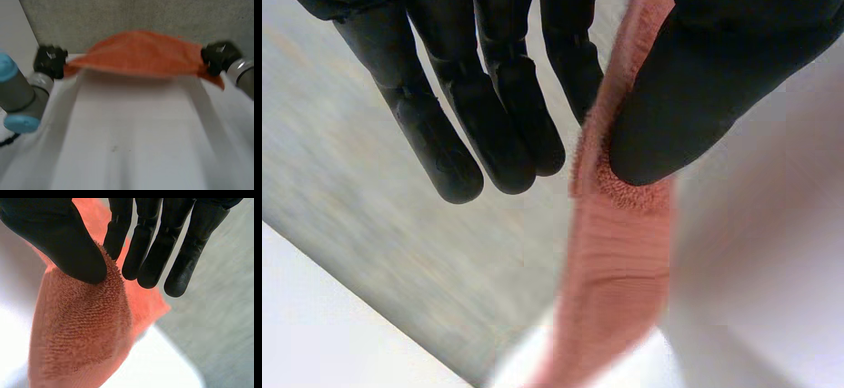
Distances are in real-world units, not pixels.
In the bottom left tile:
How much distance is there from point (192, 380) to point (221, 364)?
111 millimetres

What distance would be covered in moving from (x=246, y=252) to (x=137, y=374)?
0.46 meters

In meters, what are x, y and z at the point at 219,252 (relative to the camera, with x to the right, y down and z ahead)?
(0.282, -0.123, 0.507)

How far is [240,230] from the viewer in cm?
47.9

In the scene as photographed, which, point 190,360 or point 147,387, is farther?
point 190,360

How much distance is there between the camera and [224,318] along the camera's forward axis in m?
0.53

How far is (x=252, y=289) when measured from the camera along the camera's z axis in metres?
0.49

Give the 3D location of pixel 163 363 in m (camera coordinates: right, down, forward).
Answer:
(0.114, 0.218, 0.512)

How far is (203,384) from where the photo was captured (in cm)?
59.0

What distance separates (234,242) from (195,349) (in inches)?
14.47

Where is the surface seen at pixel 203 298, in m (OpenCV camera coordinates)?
(0.251, 0.019, 0.544)

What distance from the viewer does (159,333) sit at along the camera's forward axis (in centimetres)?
61.4

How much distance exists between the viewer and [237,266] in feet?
1.63

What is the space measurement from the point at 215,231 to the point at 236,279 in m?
0.16

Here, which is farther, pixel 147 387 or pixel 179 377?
pixel 179 377

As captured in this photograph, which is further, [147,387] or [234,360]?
[234,360]

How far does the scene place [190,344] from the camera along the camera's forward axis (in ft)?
1.91

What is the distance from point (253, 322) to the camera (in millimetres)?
508

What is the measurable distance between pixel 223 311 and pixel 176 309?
0.14 m

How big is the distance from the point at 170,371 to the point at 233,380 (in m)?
0.23

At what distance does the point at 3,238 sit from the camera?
0.39m
